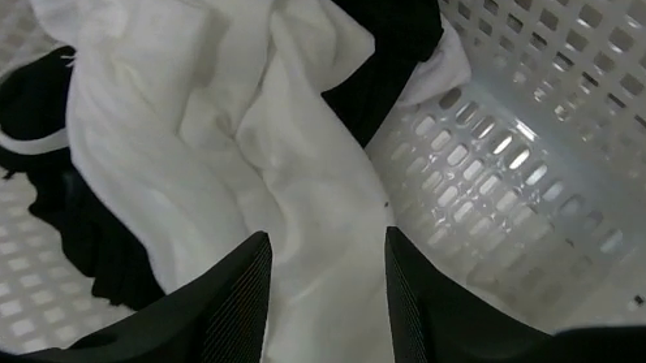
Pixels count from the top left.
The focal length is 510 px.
Operator: If you cut the picture in two and binned the half without the part of the white garment at column 206, row 138, which half, left or right, did you bin?
A) left
B) right
Robot: B
Operator: To put the white garment at column 206, row 138 dead centre, is aiming the camera a bit more to the left the correct fix?
A) yes
B) no
Robot: A
Operator: If the cloth at column 24, row 102 were shoved to the right across the picture, would it head toward the edge or the middle?
A) the edge
B) the middle
Robot: B
Operator: Should the camera pan left to bring the cloth at column 24, row 102 to the centre of the shot?
A) yes
B) no
Robot: A
